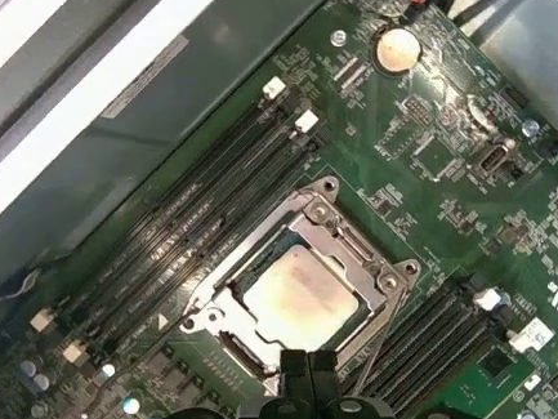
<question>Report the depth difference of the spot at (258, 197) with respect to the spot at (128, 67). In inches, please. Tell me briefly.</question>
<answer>It's 5.9 inches deeper.</answer>
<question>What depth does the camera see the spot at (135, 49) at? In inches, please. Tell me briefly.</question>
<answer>Looks like 3.6 inches.</answer>
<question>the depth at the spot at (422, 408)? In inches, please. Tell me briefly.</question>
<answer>9.8 inches.</answer>
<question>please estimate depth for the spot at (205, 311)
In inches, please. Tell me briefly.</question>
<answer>Approximately 9.6 inches.</answer>
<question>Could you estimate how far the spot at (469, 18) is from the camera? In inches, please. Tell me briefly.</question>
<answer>It's about 9.8 inches away.</answer>
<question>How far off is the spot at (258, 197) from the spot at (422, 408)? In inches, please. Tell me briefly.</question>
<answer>About 5.0 inches apart.</answer>
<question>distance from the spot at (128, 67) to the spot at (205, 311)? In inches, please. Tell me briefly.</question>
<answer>It's about 6.6 inches.</answer>
